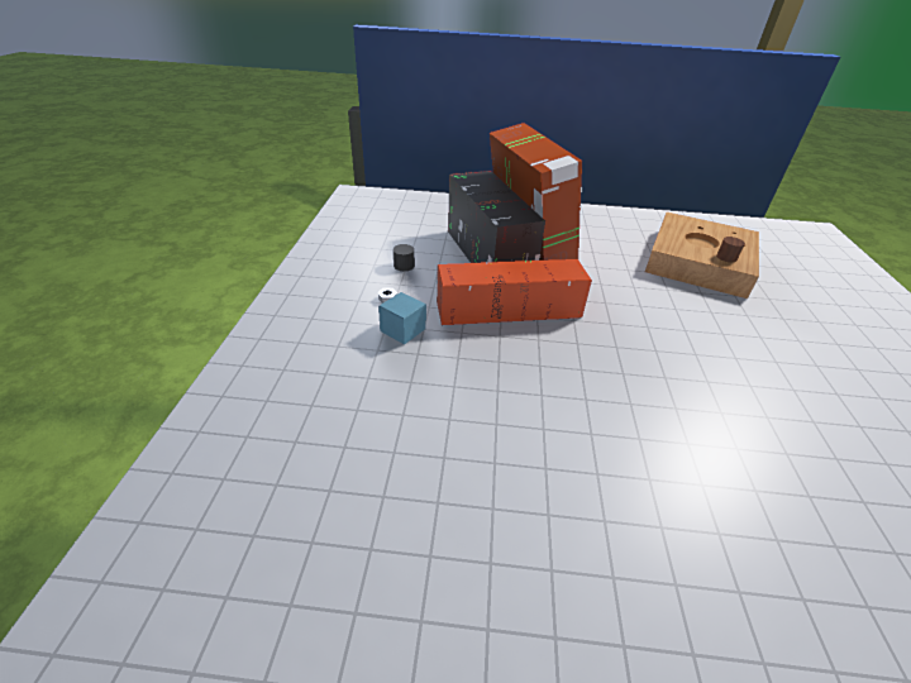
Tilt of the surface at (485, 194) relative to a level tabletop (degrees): 0
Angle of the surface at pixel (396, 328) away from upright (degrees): 0
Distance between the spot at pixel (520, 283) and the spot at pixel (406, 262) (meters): 0.144
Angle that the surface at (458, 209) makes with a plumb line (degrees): 0
